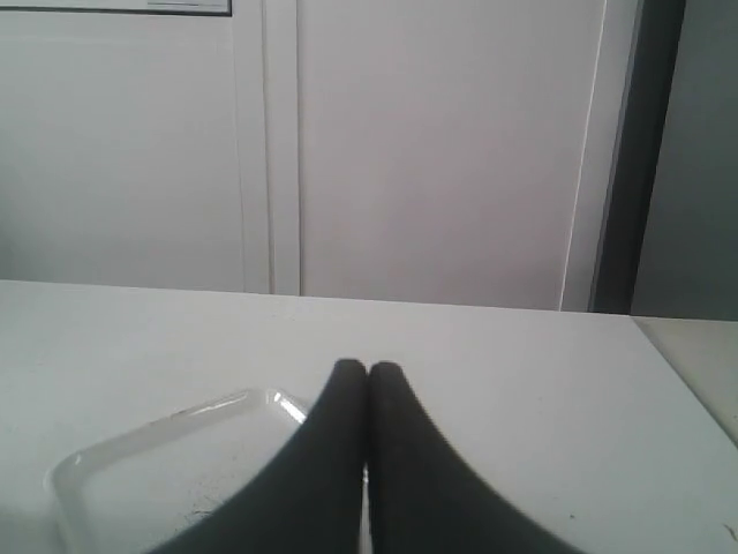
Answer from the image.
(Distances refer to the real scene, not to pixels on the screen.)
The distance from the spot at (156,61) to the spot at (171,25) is 71 mm.
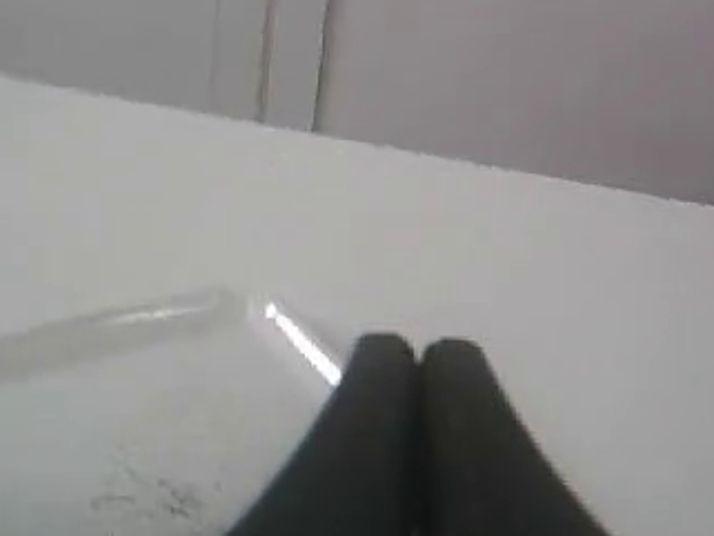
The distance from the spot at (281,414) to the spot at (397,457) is 398 mm.
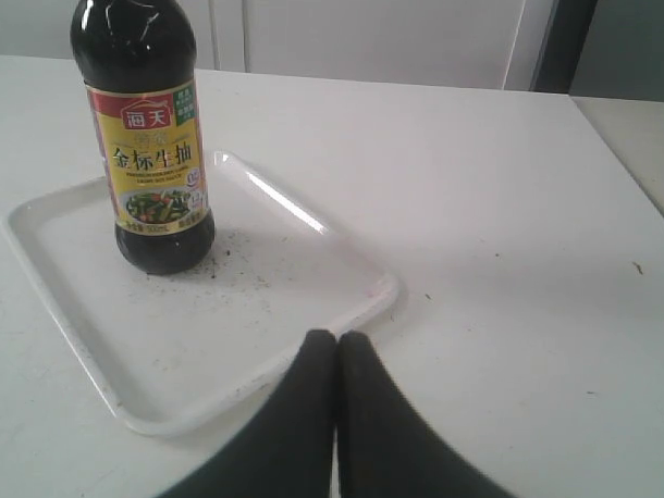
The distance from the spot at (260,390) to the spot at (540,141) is 429 mm.
